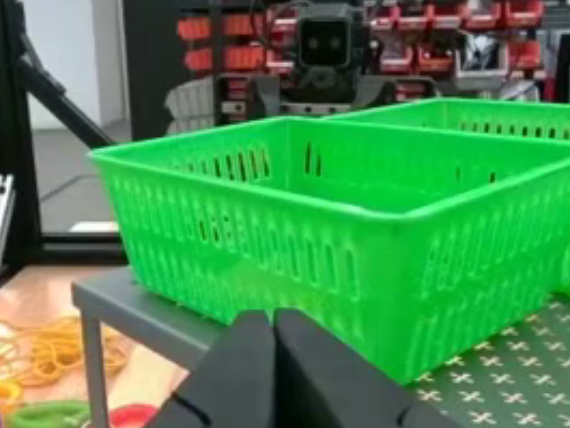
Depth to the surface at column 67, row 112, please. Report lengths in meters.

approx. 0.762 meters

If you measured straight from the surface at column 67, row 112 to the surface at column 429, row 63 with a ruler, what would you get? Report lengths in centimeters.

approx. 177.2 centimeters

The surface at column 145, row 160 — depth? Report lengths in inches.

approx. 11.5 inches

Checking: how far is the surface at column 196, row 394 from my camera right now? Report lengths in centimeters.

approx. 7.4 centimeters

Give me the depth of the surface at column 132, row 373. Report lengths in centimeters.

approx. 54.1 centimeters

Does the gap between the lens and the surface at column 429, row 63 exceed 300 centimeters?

no

